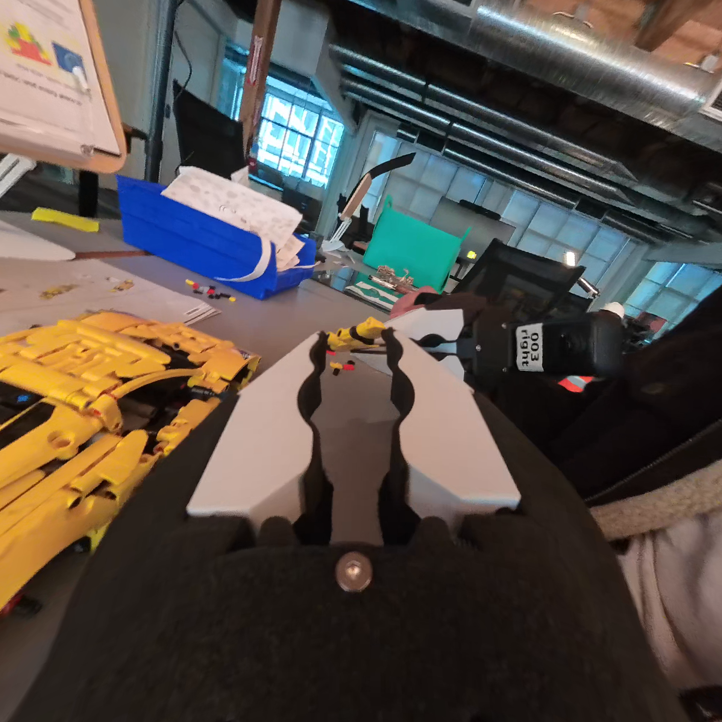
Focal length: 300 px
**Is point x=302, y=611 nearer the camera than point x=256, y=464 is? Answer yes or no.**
Yes.

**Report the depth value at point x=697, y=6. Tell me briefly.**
87.1 inches or so.

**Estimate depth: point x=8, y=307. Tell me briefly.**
Looks like 10.3 inches.

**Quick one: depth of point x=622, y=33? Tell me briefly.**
110.5 inches, roughly.

